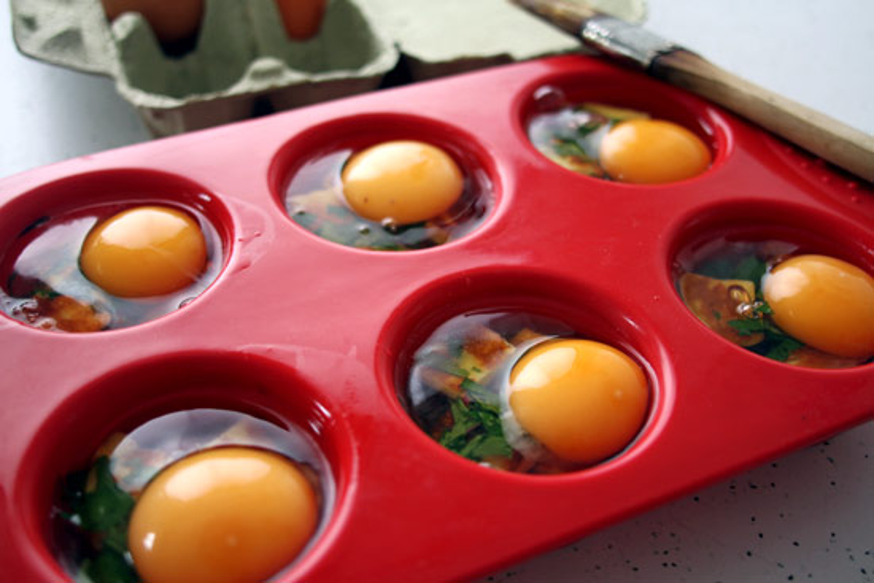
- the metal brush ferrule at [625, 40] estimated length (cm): 3
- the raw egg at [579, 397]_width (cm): 4
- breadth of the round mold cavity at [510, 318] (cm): 8
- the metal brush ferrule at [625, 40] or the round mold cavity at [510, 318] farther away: metal brush ferrule
